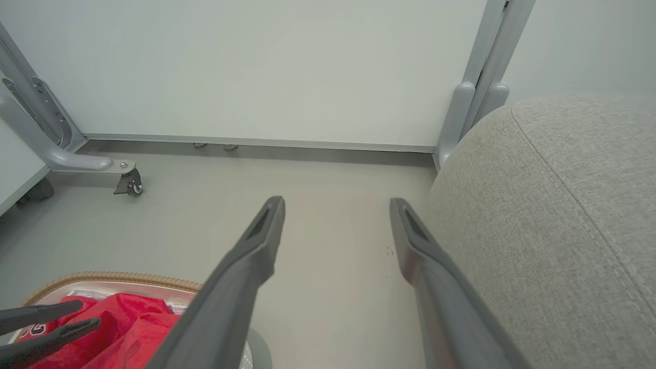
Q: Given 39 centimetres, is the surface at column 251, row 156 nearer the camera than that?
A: no
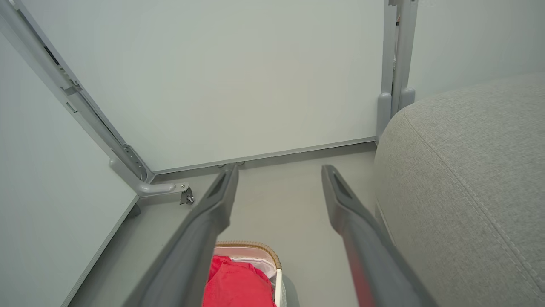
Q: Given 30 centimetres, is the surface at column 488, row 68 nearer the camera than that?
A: no
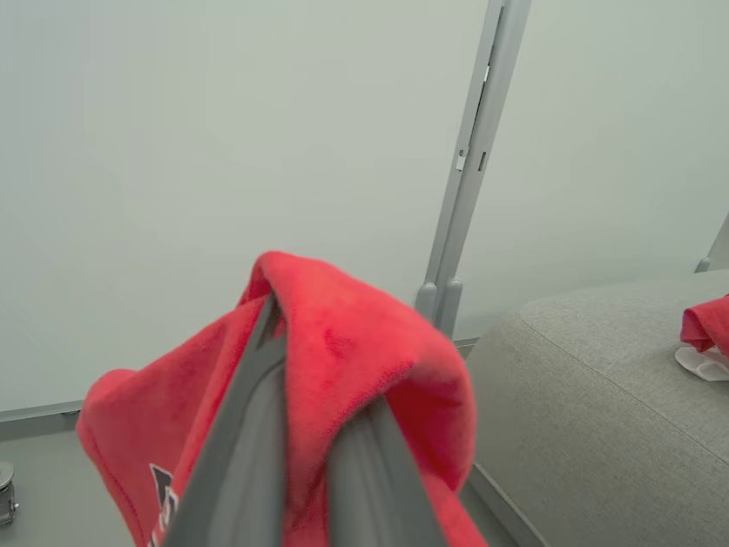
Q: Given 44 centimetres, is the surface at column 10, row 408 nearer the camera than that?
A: no
